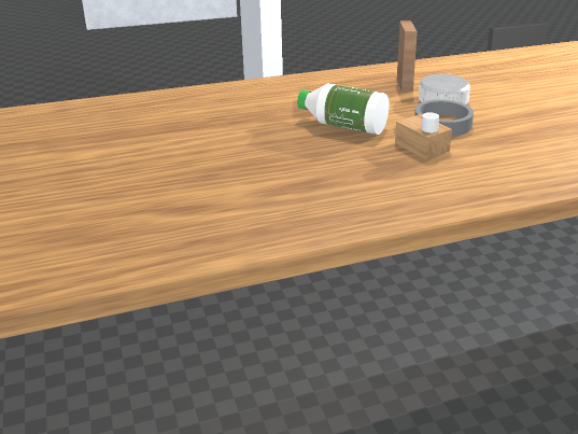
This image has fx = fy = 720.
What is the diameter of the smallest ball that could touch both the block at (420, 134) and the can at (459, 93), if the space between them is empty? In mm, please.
108
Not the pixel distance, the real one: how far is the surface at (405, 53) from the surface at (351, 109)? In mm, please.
211
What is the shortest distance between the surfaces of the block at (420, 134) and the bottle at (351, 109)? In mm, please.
33
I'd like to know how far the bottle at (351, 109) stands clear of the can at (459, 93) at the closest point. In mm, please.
103
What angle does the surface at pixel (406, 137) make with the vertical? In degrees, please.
0
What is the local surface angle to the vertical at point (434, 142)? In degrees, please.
0
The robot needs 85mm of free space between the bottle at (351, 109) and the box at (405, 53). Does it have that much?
Yes
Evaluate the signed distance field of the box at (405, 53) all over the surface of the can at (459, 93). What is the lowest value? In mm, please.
21
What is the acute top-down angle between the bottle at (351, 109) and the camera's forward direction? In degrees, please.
61
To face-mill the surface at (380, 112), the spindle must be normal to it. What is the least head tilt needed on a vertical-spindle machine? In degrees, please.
89
